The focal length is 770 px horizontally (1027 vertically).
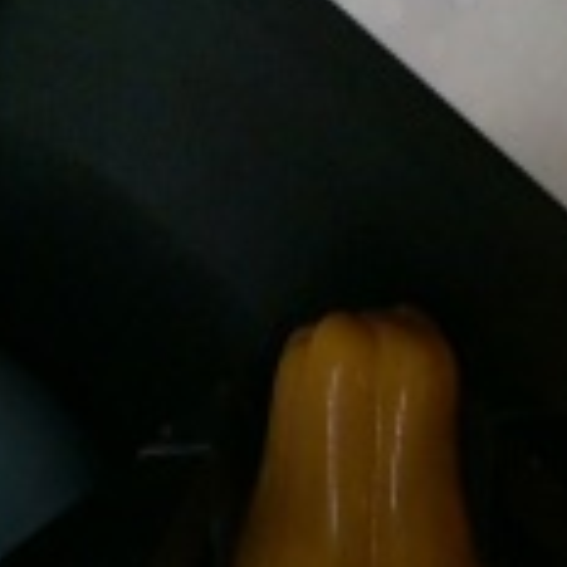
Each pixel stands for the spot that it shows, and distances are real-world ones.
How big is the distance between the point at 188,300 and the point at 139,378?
18 mm

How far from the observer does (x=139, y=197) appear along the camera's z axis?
140mm

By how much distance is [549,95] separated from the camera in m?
0.10

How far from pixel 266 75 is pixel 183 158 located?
0.063 feet

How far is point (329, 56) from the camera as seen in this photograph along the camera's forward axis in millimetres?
123

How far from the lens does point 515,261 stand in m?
0.13

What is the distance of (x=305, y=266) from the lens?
0.14 meters

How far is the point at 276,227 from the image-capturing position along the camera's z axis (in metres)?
0.14

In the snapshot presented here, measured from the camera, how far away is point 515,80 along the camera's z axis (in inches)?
3.93

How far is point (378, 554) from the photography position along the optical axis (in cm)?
11.6

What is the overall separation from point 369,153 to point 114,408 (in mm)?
67

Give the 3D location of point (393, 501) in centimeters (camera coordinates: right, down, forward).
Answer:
(1.7, 2.5, 11.6)

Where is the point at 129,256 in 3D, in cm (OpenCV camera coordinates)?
(-2.8, -0.4, 14.5)

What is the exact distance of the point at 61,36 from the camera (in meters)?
0.13

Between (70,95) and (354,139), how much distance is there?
5.0 centimetres

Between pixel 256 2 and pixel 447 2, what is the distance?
0.120ft

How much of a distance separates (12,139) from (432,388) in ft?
0.27

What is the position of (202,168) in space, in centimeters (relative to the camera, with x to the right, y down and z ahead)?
(-1.4, -1.5, 13.5)
